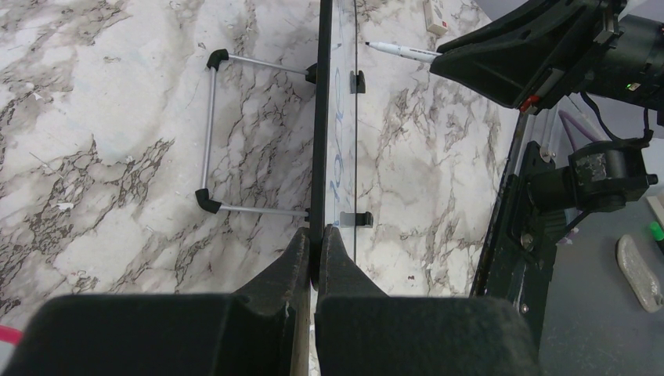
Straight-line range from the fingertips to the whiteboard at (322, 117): 5.0 centimeters.
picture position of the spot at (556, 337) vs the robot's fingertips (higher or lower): Lower.
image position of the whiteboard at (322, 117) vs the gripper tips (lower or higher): Higher.
